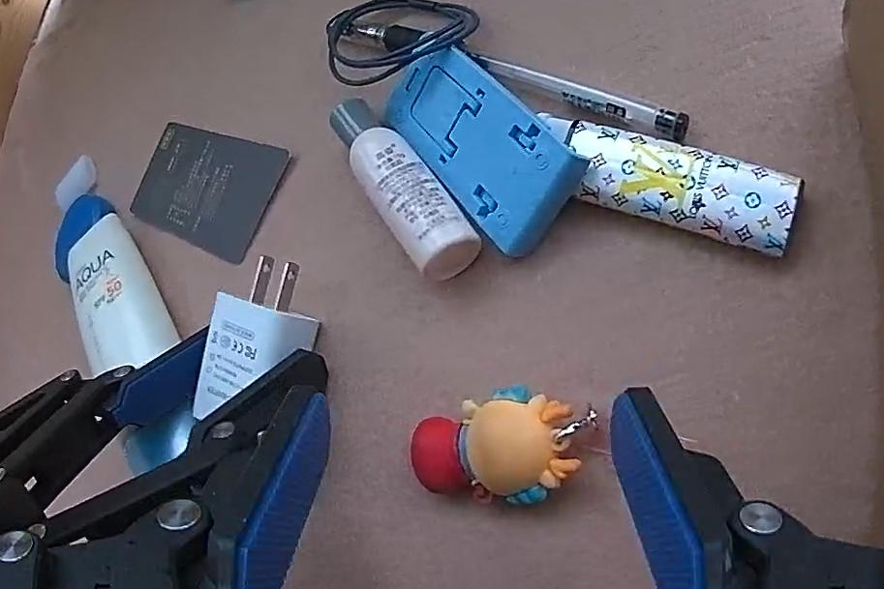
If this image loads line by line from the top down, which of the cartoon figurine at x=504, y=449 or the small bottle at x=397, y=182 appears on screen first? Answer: the small bottle
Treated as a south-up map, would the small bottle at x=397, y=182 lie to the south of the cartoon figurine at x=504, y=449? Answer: yes
